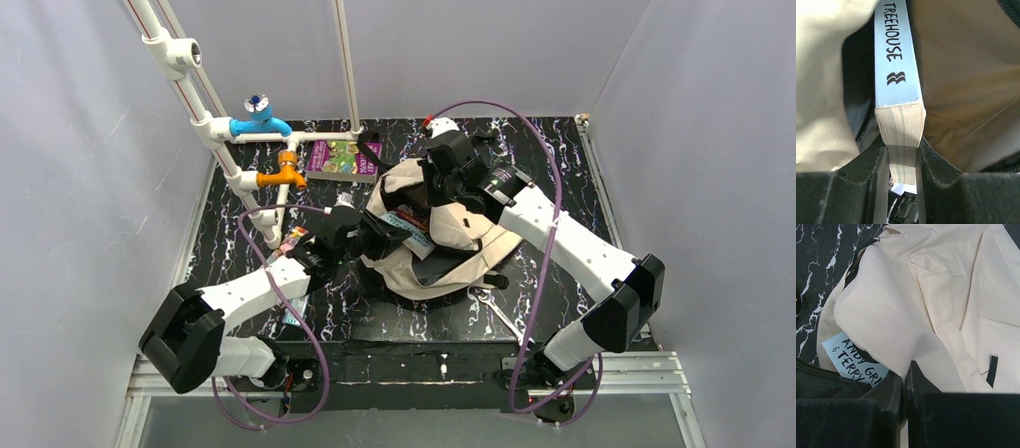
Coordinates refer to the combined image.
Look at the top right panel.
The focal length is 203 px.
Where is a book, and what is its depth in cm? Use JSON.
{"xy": [896, 70], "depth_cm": 9.6}
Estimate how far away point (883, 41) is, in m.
0.106
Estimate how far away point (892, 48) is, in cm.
10.4
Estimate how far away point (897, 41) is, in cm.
10.6
